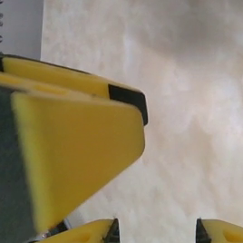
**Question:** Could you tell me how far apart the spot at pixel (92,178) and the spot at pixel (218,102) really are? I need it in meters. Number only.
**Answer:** 0.107

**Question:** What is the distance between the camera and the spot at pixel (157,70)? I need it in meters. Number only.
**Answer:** 0.234

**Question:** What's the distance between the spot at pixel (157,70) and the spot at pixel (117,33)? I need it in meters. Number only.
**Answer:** 0.066

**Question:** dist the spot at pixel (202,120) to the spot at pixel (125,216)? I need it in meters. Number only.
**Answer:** 0.134

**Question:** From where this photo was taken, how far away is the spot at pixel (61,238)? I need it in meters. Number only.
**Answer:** 0.082

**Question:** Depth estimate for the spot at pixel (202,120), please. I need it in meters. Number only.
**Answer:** 0.196

